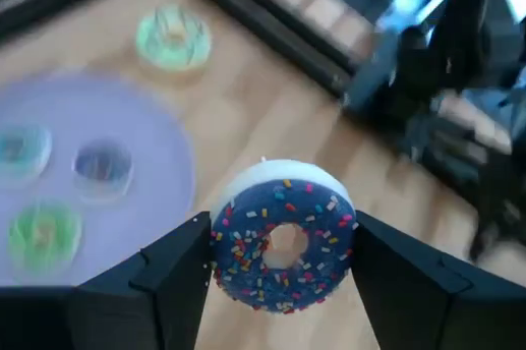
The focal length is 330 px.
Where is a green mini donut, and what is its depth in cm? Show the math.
Position in the image: (45, 227)
Edges: (45, 203), (45, 272)
Size in the image = 272 - 203 = 69 px
Physical size ≈ 5.0 cm
Depth = focal length · physical size / size in the image = 330 · 5.0 / 69 = 23.9 cm
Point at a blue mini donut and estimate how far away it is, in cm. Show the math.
Position in the image: (285, 200)
Edges: (212, 238), (351, 251)
Size in the image = √((351 - 212)² + (251 - 238)²) = 140 px
Physical size ≈ 4.1 cm
Depth = focal length · physical size / size in the image = 330 · 4.1 / 140 = 9.7 cm
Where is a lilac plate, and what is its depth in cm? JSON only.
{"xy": [85, 106], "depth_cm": 28.6}
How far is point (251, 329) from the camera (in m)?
0.27
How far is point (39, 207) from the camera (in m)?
0.24
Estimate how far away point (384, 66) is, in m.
0.41
